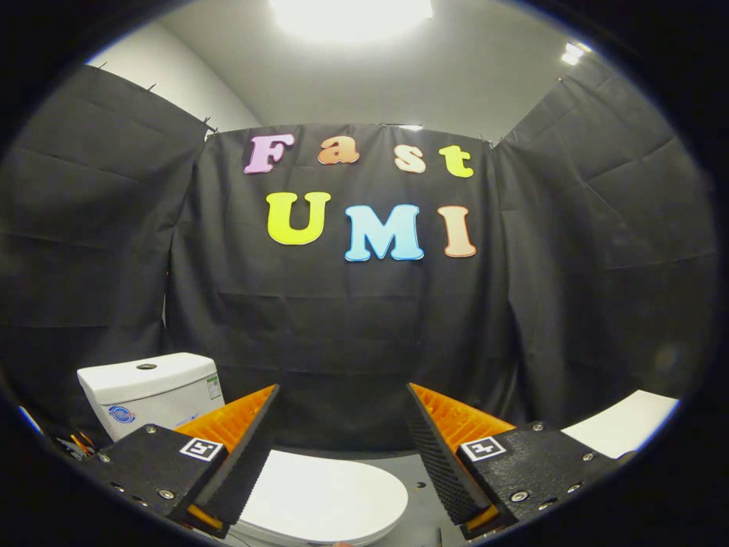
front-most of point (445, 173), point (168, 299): point (168, 299)
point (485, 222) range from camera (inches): 45.8
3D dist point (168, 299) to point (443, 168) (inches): 66.1
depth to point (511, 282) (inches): 39.5
